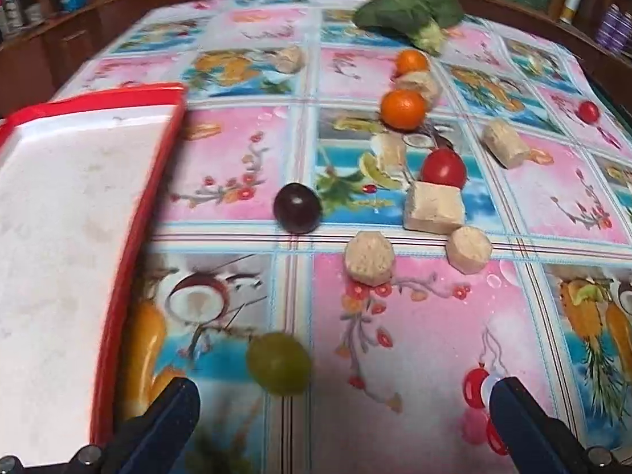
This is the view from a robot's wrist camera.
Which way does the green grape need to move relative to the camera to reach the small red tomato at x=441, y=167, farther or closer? Farther
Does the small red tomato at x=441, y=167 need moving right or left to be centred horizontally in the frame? Left
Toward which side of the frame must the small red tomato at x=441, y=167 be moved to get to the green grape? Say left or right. Left
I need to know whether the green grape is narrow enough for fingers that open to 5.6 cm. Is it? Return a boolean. True
